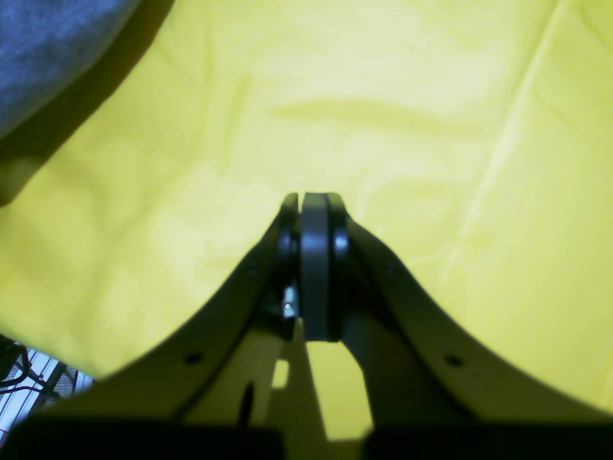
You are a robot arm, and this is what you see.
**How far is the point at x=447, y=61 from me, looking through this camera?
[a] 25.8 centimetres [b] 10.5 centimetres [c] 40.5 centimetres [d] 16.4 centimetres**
[a]

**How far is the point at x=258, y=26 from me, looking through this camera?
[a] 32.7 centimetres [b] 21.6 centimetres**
[b]

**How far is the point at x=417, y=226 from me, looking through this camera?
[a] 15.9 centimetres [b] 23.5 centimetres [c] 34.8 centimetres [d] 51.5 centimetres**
[b]

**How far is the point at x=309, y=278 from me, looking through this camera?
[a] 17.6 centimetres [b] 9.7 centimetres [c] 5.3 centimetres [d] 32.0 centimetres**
[b]

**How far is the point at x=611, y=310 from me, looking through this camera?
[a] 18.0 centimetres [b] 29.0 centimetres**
[b]

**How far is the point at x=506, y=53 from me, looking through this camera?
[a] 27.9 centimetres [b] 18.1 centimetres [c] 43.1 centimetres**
[a]

